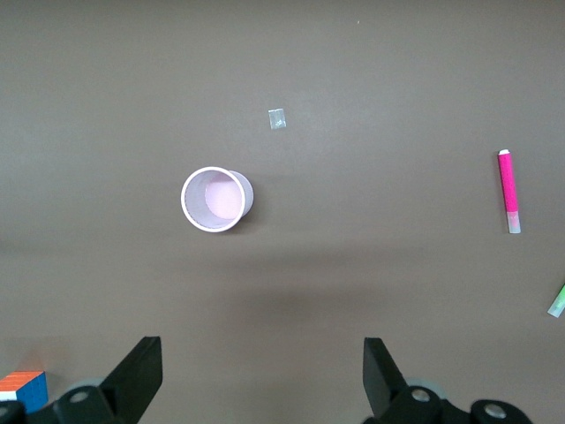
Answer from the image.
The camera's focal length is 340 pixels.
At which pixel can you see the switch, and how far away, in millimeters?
switch not found
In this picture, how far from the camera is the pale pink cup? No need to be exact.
544 millimeters
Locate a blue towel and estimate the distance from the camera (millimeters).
no blue towel in this image
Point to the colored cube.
column 23, row 389
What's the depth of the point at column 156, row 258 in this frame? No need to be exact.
584 millimeters
